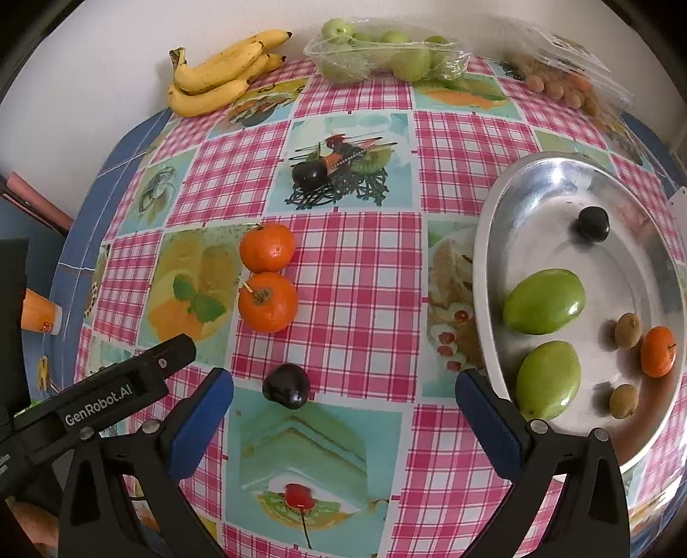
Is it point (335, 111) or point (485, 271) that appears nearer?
point (485, 271)

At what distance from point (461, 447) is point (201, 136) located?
0.41m

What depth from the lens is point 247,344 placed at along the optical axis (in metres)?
0.17

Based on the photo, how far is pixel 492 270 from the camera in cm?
12.8

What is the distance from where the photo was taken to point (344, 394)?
146mm

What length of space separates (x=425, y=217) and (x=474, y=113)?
0.14 meters

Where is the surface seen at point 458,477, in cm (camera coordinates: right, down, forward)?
(6.8, 10.7, 11.6)

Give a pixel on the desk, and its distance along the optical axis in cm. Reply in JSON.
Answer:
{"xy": [357, 266], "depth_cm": 16.7}

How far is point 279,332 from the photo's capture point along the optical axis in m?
0.17

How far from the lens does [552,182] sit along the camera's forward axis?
13.7cm

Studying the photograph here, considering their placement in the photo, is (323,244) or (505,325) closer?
(505,325)

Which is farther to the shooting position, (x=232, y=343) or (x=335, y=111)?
(x=335, y=111)

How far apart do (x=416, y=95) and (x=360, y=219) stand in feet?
0.54

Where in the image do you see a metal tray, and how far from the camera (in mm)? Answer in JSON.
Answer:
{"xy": [506, 205], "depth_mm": 133}

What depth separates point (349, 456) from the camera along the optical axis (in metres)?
0.13

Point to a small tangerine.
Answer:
(658, 350)

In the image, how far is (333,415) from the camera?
5.64 inches

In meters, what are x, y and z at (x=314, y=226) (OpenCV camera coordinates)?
(-0.019, -0.048, 0.182)

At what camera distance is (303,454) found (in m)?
0.14

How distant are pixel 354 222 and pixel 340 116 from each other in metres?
0.13

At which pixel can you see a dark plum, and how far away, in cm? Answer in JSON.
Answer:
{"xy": [286, 386], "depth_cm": 13.4}
